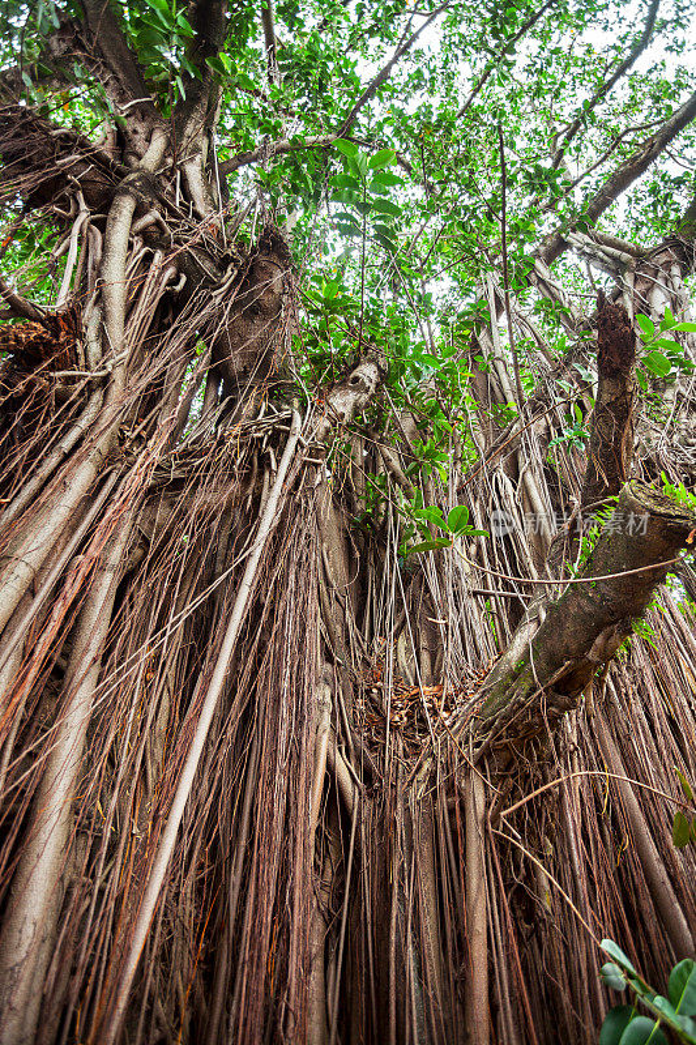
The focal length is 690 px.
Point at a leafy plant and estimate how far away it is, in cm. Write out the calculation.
Position in the image: (440, 524)
Edges: (404, 542), (487, 530)
Apparent size = √((487 − 404)² + (542 − 530)²) = 84 px
Real size ≈ 29.4 cm
Depth = focal length × real size ÷ apparent size = 690 × 29.4 ÷ 84 = 241.5 cm
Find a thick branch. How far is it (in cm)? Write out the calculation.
Position in the image: (611, 405)
Edges: (601, 502), (619, 306)
Apparent size = √((619 − 601)² + (502 − 306)²) = 197 px
Real size ≈ 56.8 cm
Depth = focal length × real size ÷ apparent size = 690 × 56.8 ÷ 197 = 198.9 cm
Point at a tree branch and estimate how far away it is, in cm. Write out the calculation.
Position in the image: (584, 621)
Edges: (492, 743), (673, 503)
Apparent size = √((673 − 492)² + (743 − 503)²) = 301 px
Real size ≈ 82.0 cm
Depth = focal length × real size ÷ apparent size = 690 × 82.0 ÷ 301 = 188.0 cm
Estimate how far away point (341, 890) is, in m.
2.087
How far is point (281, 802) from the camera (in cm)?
183.8
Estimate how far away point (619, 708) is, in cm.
238.2
